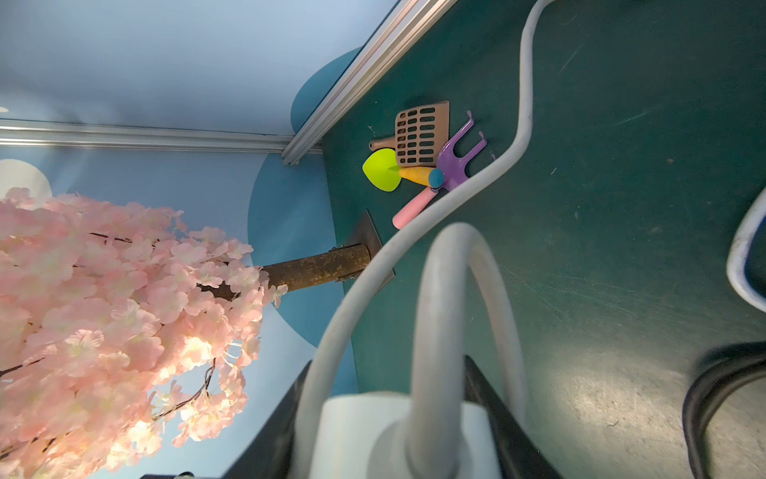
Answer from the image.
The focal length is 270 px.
| Vertical direction from the gripper axis to the brown slotted scoop at (421, 137) in wrist view | Up |
| hand lateral shift for the brown slotted scoop at (421, 137) | 5 cm to the right |
| the brown slotted scoop at (421, 137) depth along approach from the fingertips | 35 cm |
